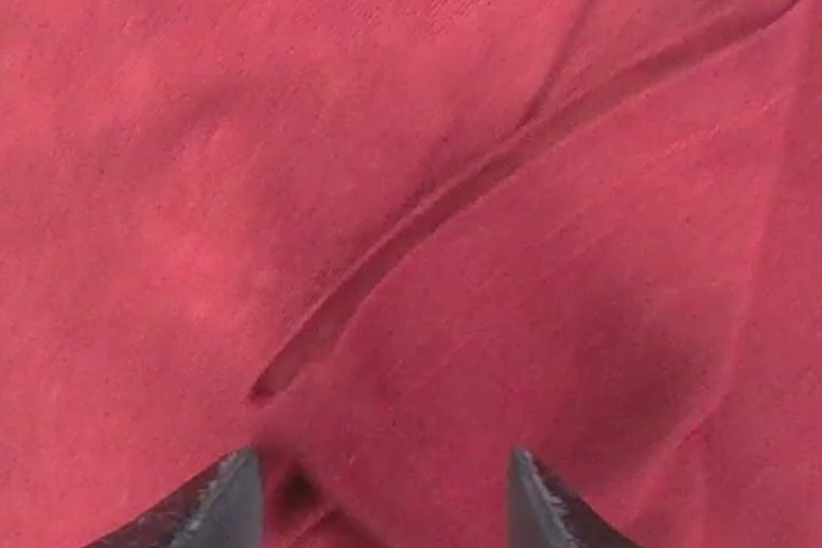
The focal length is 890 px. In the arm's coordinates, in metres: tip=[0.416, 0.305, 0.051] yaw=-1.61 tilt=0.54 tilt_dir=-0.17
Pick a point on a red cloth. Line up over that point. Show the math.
Red cloth: at (671, 158)
Spot straight below the gripper: (374, 413)
Gap right in the image: about 0.055 m
Gap up in the image: about 0.047 m
Image right, in the arm's axes = (cos(yaw), sin(yaw)) = (cos(-1.61), sin(-1.61)) = (-0.039, -0.999)
Image up, in the arm's axes = (-sin(yaw), cos(yaw)) = (0.999, -0.039)
Move = gap right * image right + gap up * image up = 0.055 * (-0.039, -0.999) + 0.047 * (0.999, -0.039) = (0.045, -0.057) m
Target = tip + move = (0.416, 0.305) + (0.045, -0.057) = (0.461, 0.248) m
Distance to move = sqrt(0.045^2 + (-0.057)^2) = 0.073 m
Lined up before the move (within 0.02 m)? 0.073 >= 0.02, so no
